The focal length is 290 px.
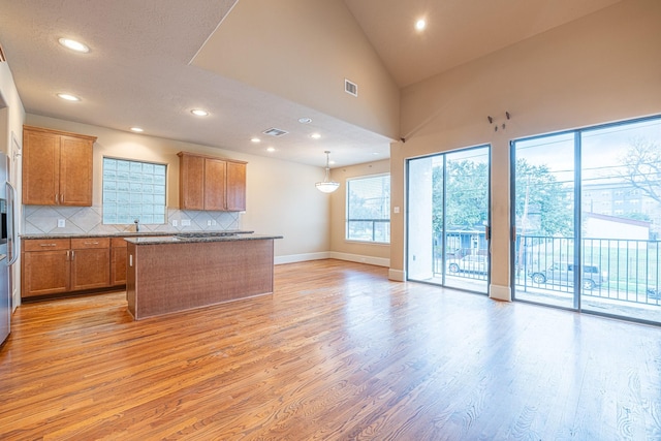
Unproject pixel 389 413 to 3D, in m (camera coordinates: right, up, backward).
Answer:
(0.37, -1.19, -1.80)

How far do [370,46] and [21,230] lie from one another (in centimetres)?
604

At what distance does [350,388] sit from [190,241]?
272cm

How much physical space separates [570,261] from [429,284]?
2.10 metres

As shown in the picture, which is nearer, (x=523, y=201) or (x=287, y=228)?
(x=523, y=201)

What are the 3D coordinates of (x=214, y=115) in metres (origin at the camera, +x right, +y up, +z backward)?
(-1.75, 1.59, -4.41)

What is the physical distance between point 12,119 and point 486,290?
22.1 feet

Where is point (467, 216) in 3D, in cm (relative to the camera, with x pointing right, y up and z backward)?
(234, 7, -501)

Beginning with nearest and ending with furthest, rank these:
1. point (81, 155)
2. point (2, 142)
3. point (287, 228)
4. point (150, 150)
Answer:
point (2, 142) → point (81, 155) → point (150, 150) → point (287, 228)

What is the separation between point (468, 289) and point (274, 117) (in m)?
4.19

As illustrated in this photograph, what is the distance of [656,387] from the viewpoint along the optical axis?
2.09m

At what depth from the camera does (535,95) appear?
4.13 metres

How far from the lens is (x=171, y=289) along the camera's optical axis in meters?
3.64

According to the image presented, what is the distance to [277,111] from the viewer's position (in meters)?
4.18

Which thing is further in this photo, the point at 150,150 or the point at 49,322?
the point at 150,150

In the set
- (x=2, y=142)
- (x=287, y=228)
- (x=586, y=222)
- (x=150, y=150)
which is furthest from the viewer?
(x=287, y=228)

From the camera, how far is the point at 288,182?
782cm

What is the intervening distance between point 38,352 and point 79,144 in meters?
3.33

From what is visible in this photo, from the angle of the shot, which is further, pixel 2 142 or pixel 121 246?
pixel 121 246

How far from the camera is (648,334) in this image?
3.10 metres

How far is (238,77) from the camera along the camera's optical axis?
131 inches

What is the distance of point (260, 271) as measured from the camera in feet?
14.8

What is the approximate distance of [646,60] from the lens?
3.35m
